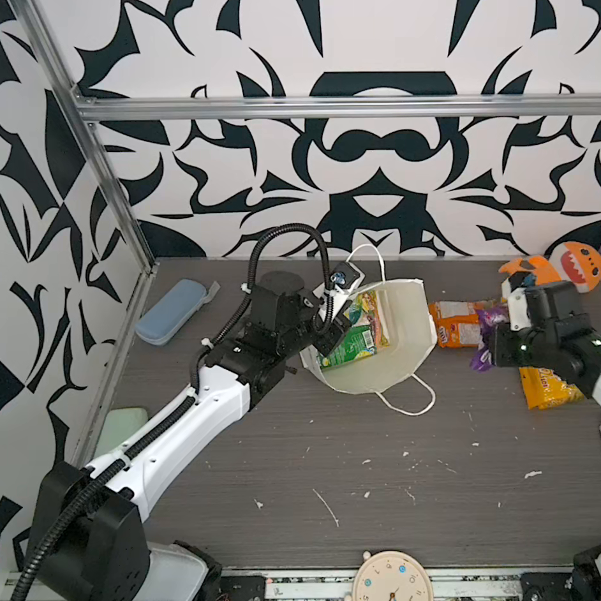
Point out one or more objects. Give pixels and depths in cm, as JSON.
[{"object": "round wooden clock", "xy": [386, 583], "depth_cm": 74.9}]
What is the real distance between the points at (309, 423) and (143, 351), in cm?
41.0
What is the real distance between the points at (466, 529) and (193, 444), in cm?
53.3
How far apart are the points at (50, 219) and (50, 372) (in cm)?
28.6
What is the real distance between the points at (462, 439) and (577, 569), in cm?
29.7
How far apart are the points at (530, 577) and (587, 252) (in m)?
0.71
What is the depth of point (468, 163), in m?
1.08
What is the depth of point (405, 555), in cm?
76.7
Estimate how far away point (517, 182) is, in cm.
111.8
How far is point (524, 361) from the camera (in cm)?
71.0
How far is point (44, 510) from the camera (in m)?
0.43
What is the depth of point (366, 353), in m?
1.03
